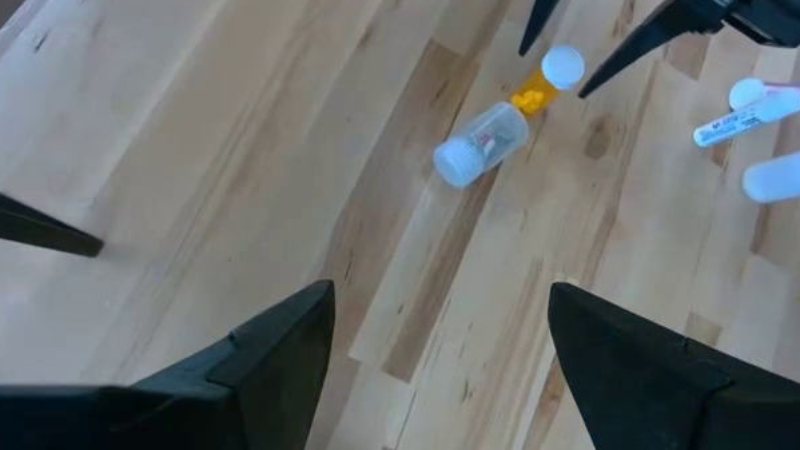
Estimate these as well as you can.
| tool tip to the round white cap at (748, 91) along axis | 28.1cm |
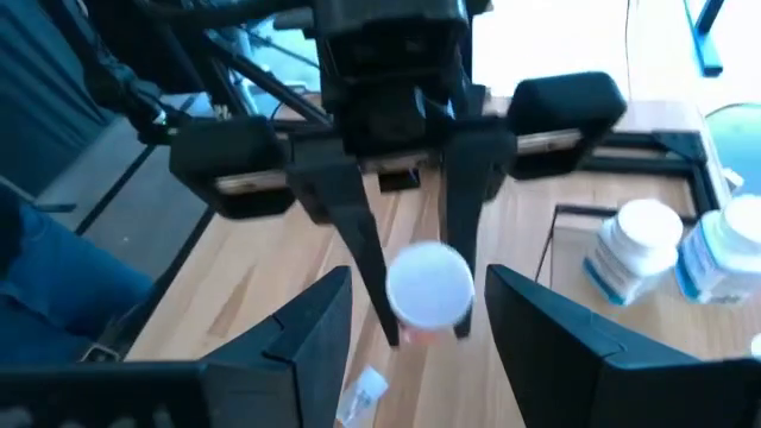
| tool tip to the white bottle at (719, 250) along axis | 14.3cm |
